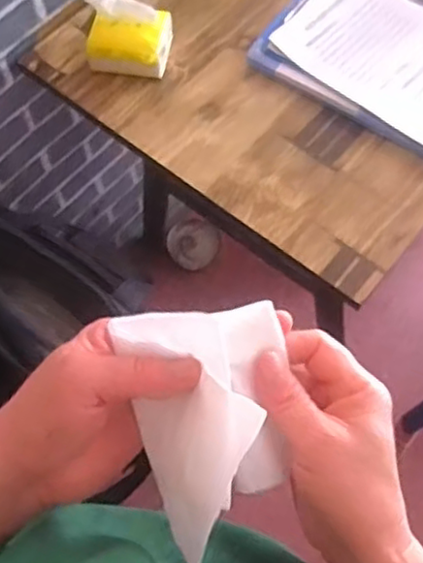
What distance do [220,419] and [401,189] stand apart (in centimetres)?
63.4

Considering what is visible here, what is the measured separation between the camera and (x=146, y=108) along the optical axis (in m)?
0.943

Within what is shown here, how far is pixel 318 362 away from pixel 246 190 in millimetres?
545

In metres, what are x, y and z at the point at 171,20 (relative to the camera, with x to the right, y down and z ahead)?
(-0.057, -0.379, 0.980)

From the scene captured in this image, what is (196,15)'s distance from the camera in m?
1.002

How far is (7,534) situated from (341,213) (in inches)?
24.12

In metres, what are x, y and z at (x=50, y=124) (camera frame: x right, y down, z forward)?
(-0.267, -0.263, 1.140)

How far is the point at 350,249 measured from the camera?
83.1 centimetres

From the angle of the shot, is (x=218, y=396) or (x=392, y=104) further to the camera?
(x=392, y=104)

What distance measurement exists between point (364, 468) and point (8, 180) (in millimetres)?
947

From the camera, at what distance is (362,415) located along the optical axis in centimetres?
34.3

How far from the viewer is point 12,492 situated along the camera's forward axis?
1.092 ft

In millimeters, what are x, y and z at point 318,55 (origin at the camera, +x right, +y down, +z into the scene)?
(149, -314, 923)

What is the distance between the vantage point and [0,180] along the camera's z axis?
1.123 metres

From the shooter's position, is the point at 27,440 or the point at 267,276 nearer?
the point at 27,440

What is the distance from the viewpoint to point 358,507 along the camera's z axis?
327 mm

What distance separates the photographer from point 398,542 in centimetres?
33.1

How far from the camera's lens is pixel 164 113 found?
938 mm

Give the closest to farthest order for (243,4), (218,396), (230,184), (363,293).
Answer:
(218,396), (363,293), (230,184), (243,4)

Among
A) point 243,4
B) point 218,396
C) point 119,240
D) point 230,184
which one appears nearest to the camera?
point 218,396

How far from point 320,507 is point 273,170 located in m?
0.610

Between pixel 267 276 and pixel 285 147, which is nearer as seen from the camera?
pixel 285 147

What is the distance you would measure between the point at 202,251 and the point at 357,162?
79.8cm
